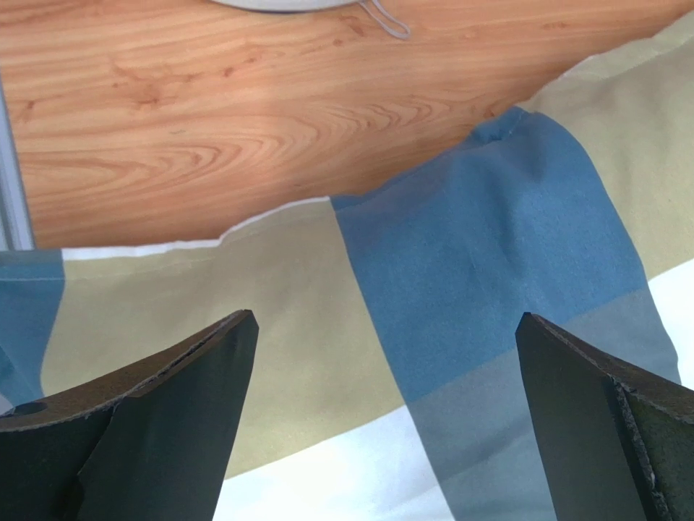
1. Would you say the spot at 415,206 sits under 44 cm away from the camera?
yes
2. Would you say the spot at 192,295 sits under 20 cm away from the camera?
no
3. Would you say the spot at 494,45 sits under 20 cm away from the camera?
no
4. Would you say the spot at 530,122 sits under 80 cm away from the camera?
yes
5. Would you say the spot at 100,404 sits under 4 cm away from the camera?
no
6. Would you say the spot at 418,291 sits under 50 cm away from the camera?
yes
